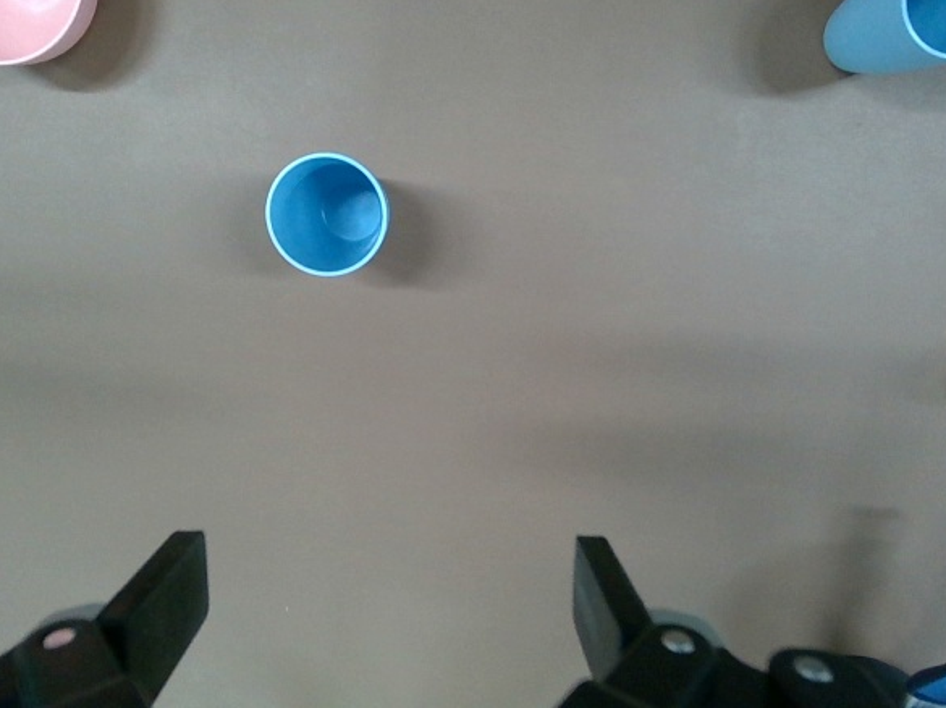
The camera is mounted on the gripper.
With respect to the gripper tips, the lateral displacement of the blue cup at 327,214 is 7 centimeters to the left.
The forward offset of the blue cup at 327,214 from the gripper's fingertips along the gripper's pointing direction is 35 centimeters.
